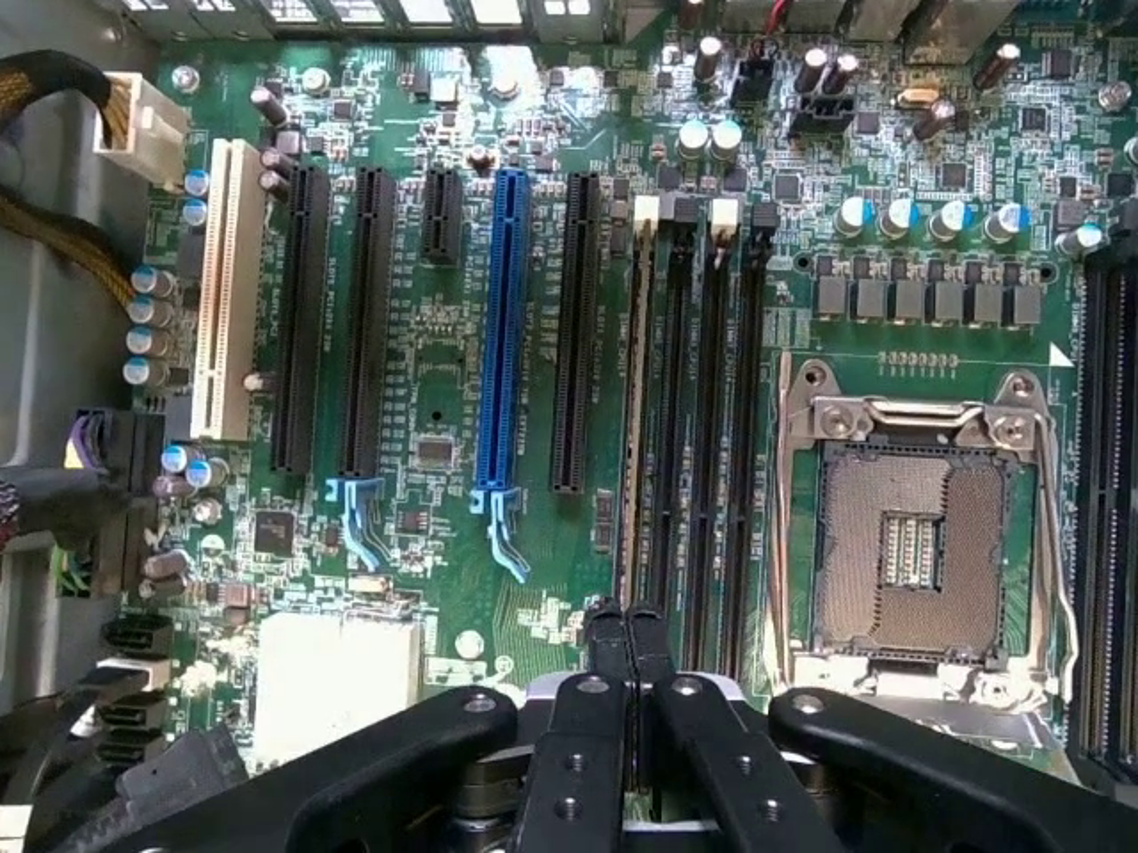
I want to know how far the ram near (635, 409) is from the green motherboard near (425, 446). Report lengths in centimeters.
Roughly 6.2 cm.
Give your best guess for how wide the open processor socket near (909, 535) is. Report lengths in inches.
Roughly 3.0 in.
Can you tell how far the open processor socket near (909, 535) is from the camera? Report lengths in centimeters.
Roughly 19.2 cm.
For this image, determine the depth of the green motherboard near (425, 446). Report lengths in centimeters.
Roughly 20.6 cm.
